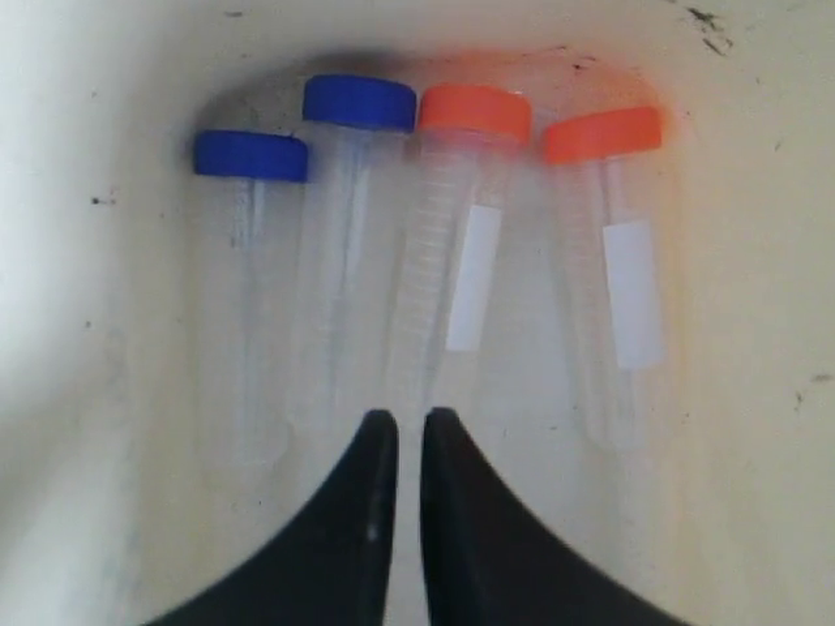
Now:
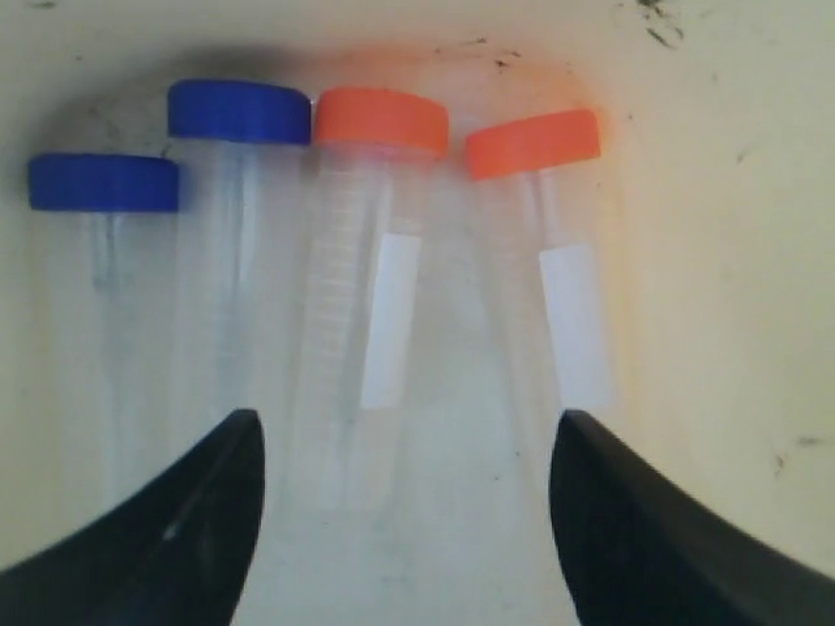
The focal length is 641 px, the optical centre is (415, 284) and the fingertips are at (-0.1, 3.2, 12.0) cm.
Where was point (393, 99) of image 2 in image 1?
[485, 95]
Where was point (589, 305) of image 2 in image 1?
[645, 276]
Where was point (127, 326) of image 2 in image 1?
[259, 276]
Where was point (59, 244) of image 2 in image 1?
[210, 205]
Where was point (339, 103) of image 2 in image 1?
[441, 97]
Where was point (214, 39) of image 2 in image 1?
[344, 42]
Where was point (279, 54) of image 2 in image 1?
[392, 55]
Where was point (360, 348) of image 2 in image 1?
[447, 300]
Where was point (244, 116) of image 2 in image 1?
[363, 106]
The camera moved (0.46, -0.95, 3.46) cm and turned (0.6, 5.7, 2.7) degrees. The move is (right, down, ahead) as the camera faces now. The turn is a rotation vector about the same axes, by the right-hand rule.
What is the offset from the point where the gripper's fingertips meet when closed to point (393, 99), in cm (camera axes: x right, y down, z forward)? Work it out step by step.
Same point in image 1: (485, 95)
Lens distortion: small
Without the rotation = (485, 95) rotated by (-0.6, -5.7, -2.7) degrees = (412, 102)
Parallax in x = 412 − 393 = 19 px
Pixels from centre = 412 − 415 = -3 px
Depth = (focal length × move right − pixels from centre × move ahead) / parallax = (641 × 0.46 − (-3) × 3.46) / 19 = (294.86 − (-10.38)) / 19 = 305.24 / 19 = 16.1 cm
Right of the camera = (x − centre x) × depth / focal length = (393 − 415) × 16.1 / 641 = -0.6 cm
Down from the camera = (y − centre y) × depth / focal length = (99 − 284) × 16.1 / 641 = -4.6 cm
Offset = (right, down, depth) − fingertips = (-0.6, -4.6, 16.1) − (-0.1, 3.2, 12.0) = (-0.5, -7.8, 4.1) cm
Would closing now pinch that exact spot? no
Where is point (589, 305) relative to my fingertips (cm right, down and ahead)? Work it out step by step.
Same point in image 1: (645, 276)
Lens distortion: small
Without the rotation = (645, 276) rotated by (-0.6, -5.7, -2.7) degrees = (575, 274)
Parallax in y = 274 − 305 = -31 px
Pixels from centre = 274 − 284 = -10 px
Depth = (focal length × move down − pixels from centre × move ahead) / parallax = (641 × (-0.95) − (-10) × 3.46) / (-31) = (-608.95 − (-34.6)) / (-31) = -574.35 / (-31) = 18.5 cm
Right of the camera = (x − centre x) × depth / focal length = (589 − 415) × 18.5 / 641 = 5.0 cm
Down from the camera = (y − centre y) × depth / focal length = (305 − 284) × 18.5 / 641 = 0.6 cm
Offset = (right, down, depth) − fingertips = (5.0, 0.6, 18.5) − (-0.1, 3.2, 12.0) = (5.1, -2.6, 6.5) cm
Would closing now pinch that exact spot? no
